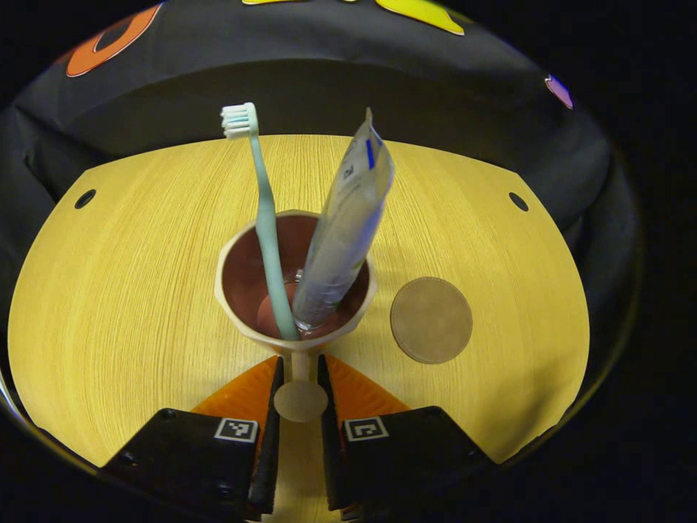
1. Say how far the round coaster seen at (431, 319) is from the wooden desktop seen at (130, 277). (Unit: m)
0.367 m
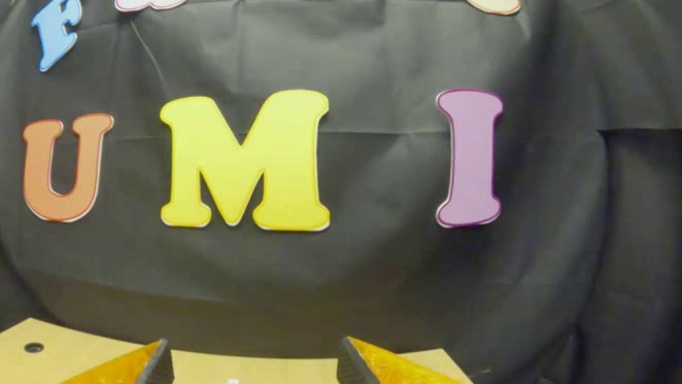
2. Say how far point (251, 342) is from point (329, 339). (Unit: m)
0.172 m
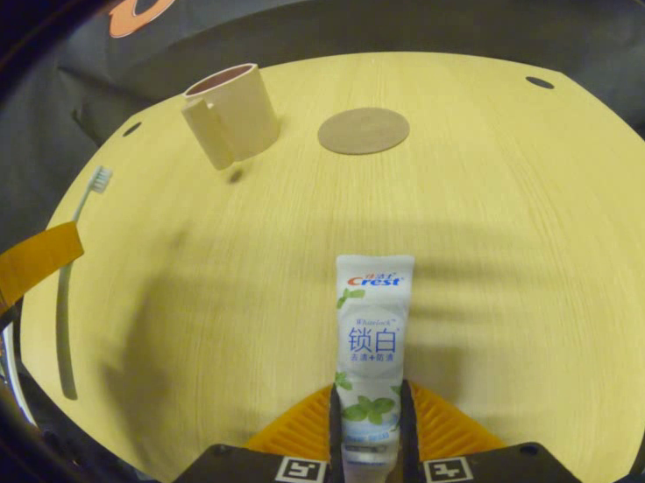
3. Say how far point (528, 452) is from the white toothpaste tube seen at (372, 335). (Unit: m)
0.095 m
